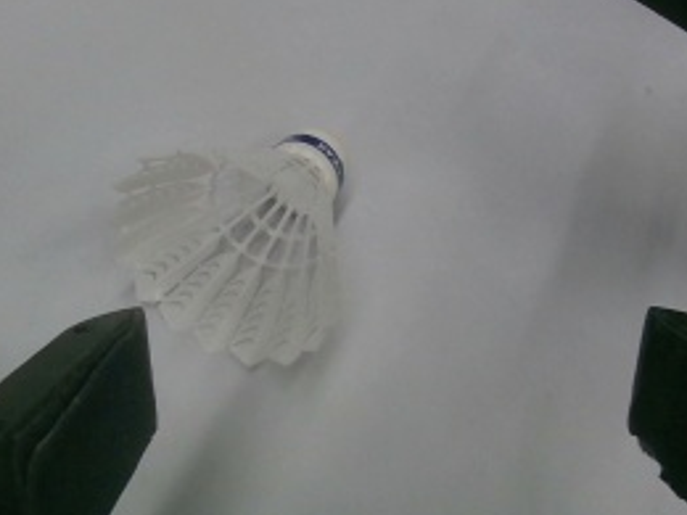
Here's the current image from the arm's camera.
Please report the distance between the lens and the shuttlecock.
A: 40.3 centimetres
B: 18.4 centimetres
B
Could you tell me the width of the shuttlecock?
A: 6.8 centimetres
B: 4.2 centimetres
A
